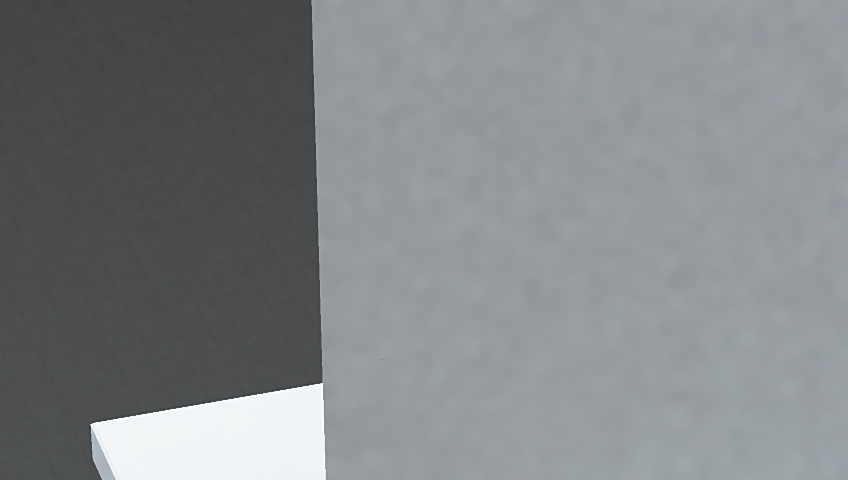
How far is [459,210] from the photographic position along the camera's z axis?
186.4cm

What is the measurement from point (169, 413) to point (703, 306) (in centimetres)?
62.5

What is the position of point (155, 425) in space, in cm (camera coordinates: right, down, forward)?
(-17.0, 11.7, 238.8)

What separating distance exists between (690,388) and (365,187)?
190 mm

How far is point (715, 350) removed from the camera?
1.868 metres

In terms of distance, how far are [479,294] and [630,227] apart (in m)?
0.089

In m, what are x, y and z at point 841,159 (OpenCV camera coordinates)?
(0.199, -0.038, 1.802)

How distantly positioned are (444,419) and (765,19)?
287mm

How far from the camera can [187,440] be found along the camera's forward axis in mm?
2372

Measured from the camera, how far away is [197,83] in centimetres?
468.2

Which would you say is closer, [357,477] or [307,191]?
[357,477]

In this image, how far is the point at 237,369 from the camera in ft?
13.377

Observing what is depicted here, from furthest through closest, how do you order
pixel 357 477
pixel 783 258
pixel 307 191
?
pixel 307 191 → pixel 357 477 → pixel 783 258

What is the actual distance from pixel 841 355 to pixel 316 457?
22.61 inches

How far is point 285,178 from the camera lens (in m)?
4.460

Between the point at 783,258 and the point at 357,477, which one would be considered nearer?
the point at 783,258

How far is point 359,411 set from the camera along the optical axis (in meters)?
1.934

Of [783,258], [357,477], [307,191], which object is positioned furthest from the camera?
[307,191]

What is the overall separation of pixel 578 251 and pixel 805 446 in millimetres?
152

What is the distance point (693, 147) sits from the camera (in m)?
1.817

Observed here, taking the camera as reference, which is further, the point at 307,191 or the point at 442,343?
the point at 307,191

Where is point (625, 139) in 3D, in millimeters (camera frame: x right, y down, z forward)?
(97, -48, 1824)

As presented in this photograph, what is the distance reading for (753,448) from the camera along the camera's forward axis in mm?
1890
